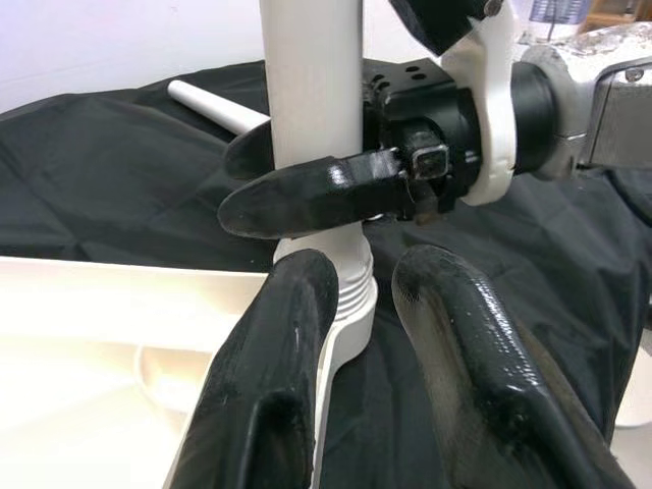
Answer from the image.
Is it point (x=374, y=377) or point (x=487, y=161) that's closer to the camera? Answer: point (x=487, y=161)
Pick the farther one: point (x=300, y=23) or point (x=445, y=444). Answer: point (x=300, y=23)
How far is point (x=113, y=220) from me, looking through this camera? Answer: 0.355 meters
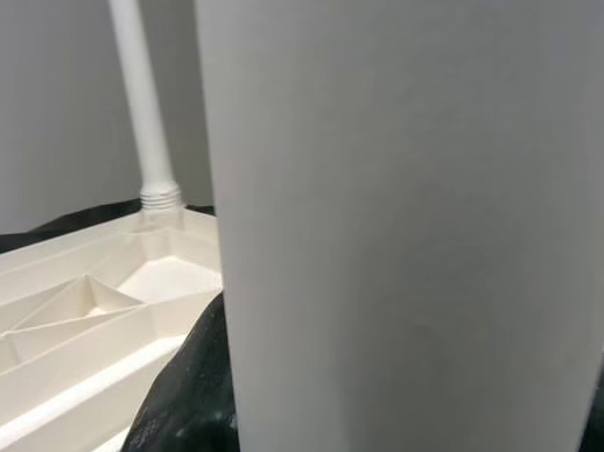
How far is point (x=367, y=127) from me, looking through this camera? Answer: 0.047 meters
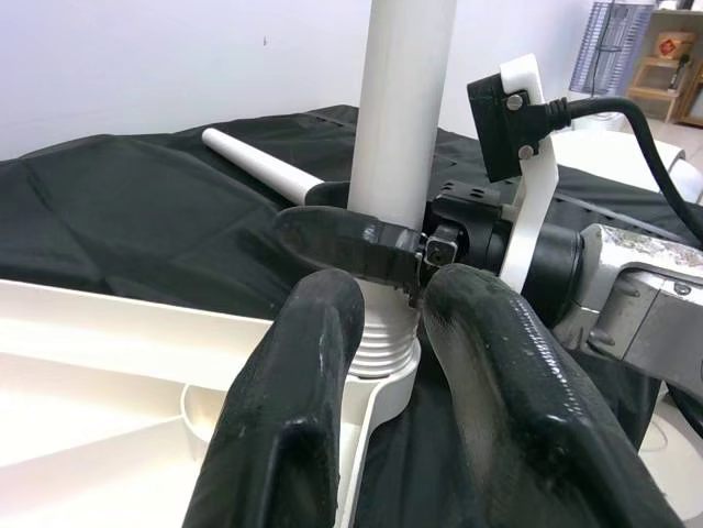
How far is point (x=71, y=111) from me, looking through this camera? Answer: 0.524 meters
